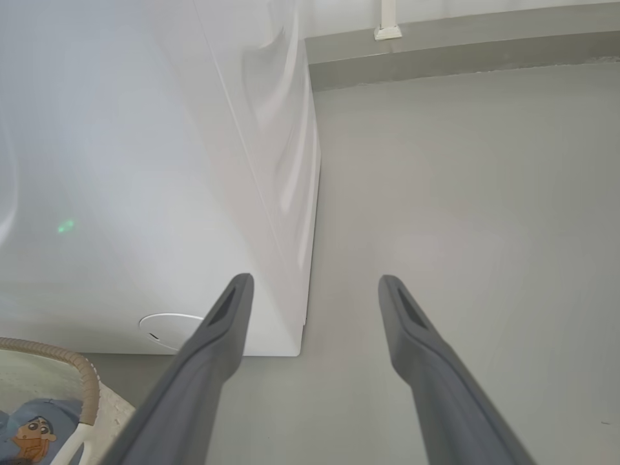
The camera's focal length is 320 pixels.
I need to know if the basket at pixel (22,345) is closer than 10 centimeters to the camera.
No.

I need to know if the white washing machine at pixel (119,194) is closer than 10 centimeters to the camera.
No.

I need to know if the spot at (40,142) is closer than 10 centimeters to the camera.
No.

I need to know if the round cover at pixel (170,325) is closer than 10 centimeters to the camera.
No.

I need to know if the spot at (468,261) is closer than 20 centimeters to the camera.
No.

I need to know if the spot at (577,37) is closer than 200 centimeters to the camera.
Yes.

